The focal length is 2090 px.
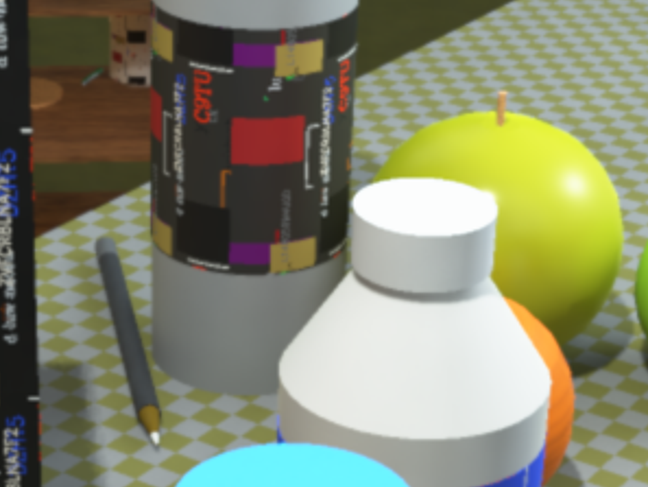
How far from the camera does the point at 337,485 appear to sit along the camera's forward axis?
0.849 ft

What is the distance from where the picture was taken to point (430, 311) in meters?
0.432

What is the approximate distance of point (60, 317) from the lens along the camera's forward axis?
0.673 meters

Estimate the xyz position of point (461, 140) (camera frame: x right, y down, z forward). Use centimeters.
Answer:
(4.1, -3.1, 62.7)

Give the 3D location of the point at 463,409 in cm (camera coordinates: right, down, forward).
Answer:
(2.9, 3.4, 43.0)

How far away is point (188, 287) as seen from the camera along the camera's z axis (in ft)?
2.036

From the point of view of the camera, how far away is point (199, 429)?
2.001 feet

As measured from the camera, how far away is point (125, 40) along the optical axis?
7.958ft

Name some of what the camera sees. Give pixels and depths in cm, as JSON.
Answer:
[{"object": "pen", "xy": [129, 337], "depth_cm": 64.6}]

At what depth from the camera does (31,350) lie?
46.5 cm

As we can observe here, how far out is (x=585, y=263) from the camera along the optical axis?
0.620m
